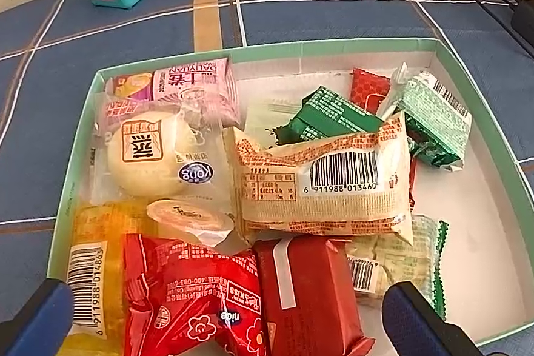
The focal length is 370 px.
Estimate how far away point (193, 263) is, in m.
0.161
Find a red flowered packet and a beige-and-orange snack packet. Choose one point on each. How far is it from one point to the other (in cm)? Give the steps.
Red flowered packet: at (197, 304), depth ≈ 15.2 cm
Beige-and-orange snack packet: at (325, 179), depth ≈ 16.2 cm
Difference across the image ≈ 7.7 cm
Depth difference = 16.2 − 15.2 = 1.0 cm
Total distance = √(difference across the image² + depth difference²) = √(7.7² + 1.0²) = 7.8 cm
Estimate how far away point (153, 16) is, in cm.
36.6
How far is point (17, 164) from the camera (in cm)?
28.4
